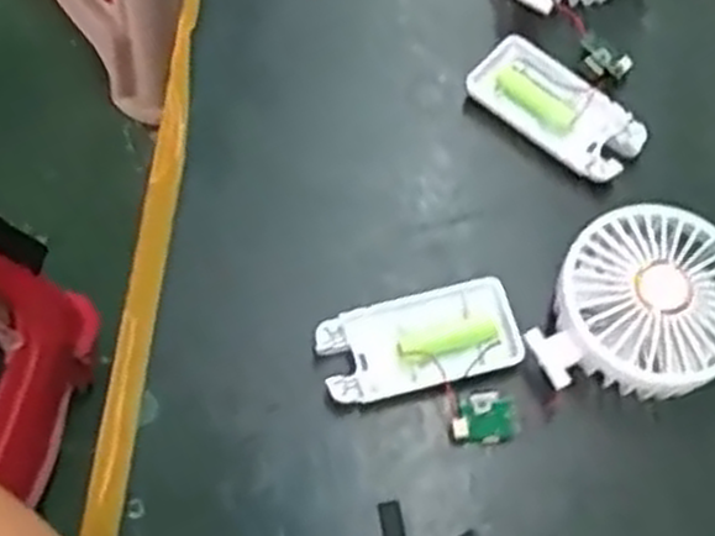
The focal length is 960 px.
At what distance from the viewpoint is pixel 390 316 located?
47.1cm

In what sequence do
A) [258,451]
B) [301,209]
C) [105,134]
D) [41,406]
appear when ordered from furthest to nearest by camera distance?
1. [105,134]
2. [41,406]
3. [301,209]
4. [258,451]

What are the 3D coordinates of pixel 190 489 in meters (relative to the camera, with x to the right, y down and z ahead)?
(-0.077, 0.102, 0.445)

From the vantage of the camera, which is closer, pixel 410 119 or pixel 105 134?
pixel 410 119

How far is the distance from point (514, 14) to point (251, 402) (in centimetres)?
27.2

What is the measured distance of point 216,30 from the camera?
0.55 m

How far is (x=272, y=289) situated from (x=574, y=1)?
9.43 inches

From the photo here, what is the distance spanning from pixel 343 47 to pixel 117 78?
30.91 inches

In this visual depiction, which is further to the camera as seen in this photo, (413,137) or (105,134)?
(105,134)

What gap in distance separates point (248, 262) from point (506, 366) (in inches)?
5.62

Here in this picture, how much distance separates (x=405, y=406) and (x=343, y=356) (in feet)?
0.13

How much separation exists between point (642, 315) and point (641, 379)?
29 millimetres

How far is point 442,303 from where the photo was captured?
1.554ft

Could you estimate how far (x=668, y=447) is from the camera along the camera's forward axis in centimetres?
46.0

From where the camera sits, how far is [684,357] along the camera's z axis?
1.426 feet

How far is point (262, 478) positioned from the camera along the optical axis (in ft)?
1.47

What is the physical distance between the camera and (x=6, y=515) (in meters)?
0.39

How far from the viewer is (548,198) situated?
51.9cm

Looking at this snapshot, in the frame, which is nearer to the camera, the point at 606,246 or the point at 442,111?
the point at 606,246

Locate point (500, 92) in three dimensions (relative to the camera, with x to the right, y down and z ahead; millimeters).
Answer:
(78, -96, 530)

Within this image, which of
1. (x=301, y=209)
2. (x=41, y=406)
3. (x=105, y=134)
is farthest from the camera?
(x=105, y=134)

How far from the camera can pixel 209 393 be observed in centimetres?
46.6

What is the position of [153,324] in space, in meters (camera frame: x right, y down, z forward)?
(-0.102, 0.028, 0.481)
